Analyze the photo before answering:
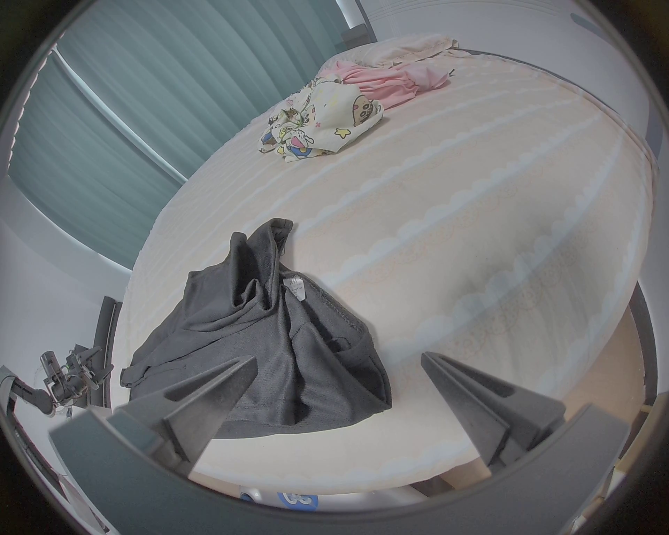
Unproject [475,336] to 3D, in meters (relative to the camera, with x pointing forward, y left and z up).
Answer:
(0.094, -0.091, -0.044)

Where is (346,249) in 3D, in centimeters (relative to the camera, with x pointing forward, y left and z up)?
(16.6, -1.2, 1.7)

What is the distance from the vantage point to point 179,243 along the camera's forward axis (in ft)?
1.325

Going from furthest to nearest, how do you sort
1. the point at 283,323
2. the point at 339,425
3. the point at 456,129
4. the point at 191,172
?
the point at 191,172, the point at 456,129, the point at 283,323, the point at 339,425

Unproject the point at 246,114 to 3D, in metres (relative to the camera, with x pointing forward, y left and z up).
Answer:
(1.041, 0.678, 1.178)

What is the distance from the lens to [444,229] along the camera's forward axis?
0.436 feet

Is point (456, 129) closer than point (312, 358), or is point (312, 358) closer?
point (312, 358)

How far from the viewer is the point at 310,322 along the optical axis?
0.140 m

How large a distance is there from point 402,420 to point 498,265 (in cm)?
12.4

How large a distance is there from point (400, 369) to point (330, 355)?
4.9 cm

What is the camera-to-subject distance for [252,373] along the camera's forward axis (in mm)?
84

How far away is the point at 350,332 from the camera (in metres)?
0.127

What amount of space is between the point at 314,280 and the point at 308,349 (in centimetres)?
6.2

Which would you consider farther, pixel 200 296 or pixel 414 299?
pixel 200 296

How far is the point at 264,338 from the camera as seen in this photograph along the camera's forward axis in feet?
0.493

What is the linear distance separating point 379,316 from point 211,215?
0.427m

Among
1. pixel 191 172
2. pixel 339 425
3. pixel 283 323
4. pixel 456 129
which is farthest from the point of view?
pixel 191 172

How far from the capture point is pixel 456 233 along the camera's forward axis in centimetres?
12.7

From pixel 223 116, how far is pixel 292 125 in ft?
4.319

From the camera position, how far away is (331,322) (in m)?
0.137

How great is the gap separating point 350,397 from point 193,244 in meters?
0.425

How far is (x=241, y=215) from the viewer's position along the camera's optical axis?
28.4 cm
